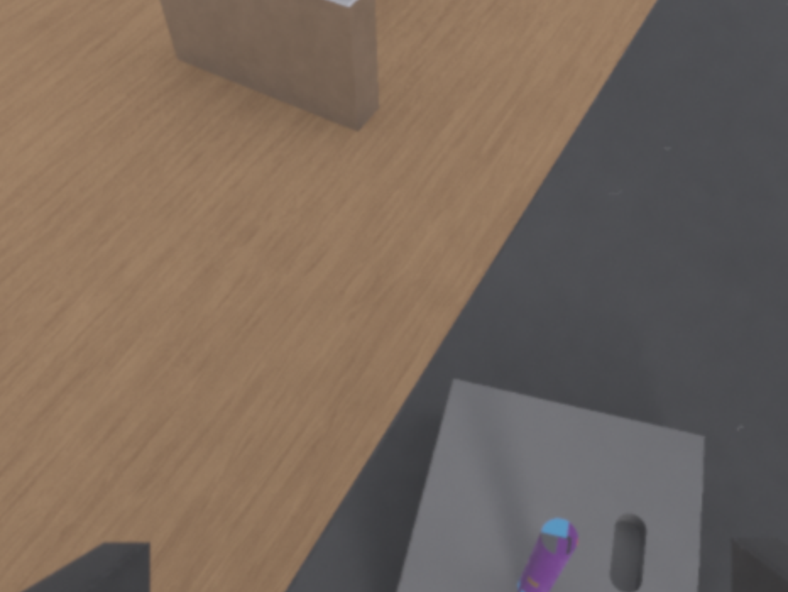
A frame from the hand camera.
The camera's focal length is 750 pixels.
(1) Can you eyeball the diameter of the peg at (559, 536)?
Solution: ~0.9 cm.
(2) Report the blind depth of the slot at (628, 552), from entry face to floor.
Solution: ~0.7 cm.
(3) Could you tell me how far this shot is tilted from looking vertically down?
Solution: ~36 deg.
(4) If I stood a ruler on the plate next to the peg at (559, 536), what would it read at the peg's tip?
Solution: ~4.6 cm.
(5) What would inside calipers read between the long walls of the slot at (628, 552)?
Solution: ~0.9 cm.
